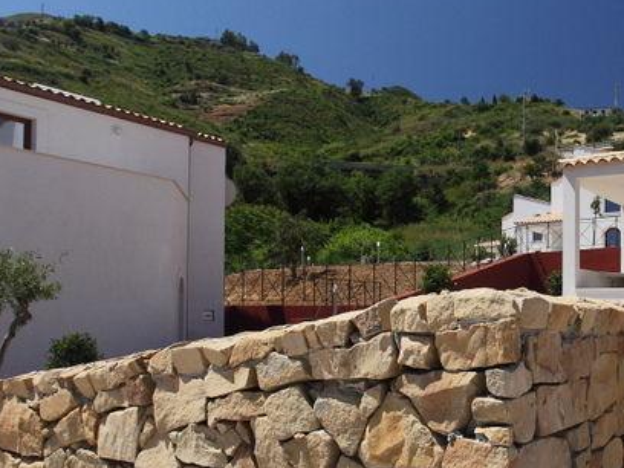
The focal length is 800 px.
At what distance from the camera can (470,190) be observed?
47985mm

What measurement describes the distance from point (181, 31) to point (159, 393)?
261 feet

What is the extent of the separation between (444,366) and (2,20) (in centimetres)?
6855

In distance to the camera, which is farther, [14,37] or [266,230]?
[14,37]

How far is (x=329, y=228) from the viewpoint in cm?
4152

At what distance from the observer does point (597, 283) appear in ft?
51.6

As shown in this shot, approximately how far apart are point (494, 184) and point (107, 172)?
35263 mm

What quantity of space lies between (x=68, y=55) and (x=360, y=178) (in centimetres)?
2495

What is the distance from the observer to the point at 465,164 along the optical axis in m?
52.6

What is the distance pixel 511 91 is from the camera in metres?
73.4

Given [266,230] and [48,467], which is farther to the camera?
[266,230]

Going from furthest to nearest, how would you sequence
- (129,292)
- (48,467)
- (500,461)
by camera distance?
(129,292) > (48,467) > (500,461)

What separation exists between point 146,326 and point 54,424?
1351 cm

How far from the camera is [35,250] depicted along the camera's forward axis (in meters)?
15.9

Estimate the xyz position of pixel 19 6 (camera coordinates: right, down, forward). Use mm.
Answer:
(-22013, -17520, 70486)

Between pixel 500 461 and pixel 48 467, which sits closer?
pixel 500 461

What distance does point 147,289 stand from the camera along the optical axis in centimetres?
1811

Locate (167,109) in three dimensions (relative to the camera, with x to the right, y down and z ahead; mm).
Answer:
(-8879, -7958, 55840)

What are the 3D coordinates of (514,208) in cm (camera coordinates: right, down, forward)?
(974, -127, 3762)

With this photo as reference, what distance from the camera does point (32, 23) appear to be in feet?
218

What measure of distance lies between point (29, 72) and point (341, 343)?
49.1 metres

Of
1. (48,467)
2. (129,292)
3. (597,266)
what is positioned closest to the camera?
(48,467)

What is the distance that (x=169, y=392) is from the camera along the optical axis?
3.97 meters
